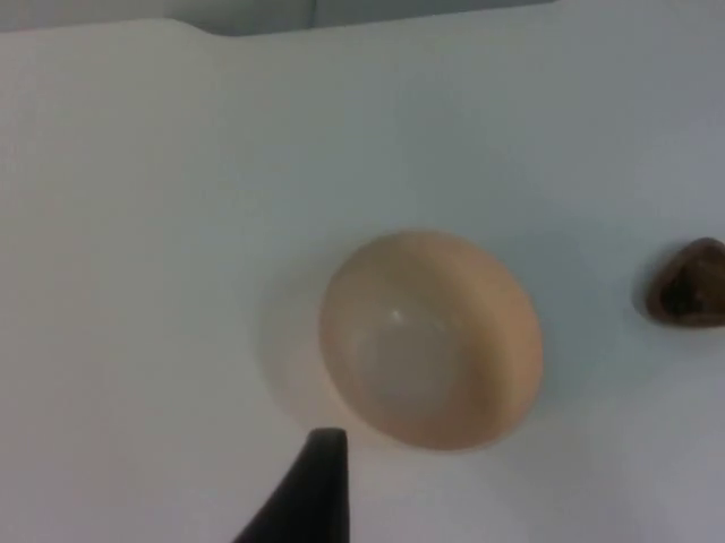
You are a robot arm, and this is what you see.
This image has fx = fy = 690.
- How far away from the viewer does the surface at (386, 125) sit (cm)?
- 57.9 cm.
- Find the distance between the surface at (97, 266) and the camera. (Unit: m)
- 0.465 m.
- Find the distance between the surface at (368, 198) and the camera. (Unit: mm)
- 542 mm.
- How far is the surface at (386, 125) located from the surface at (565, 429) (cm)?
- 27.9 cm.
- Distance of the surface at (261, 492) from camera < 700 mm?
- Yes.
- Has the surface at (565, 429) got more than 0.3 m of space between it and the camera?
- Yes.
